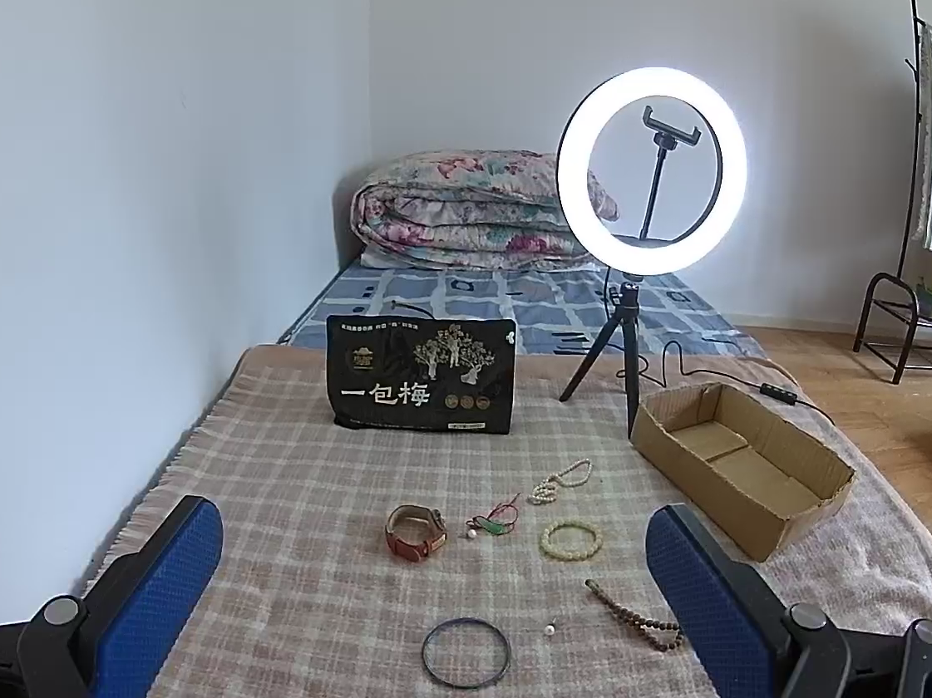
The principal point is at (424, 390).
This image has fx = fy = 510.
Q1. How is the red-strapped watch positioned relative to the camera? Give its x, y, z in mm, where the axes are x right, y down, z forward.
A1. (0, 163, 490)

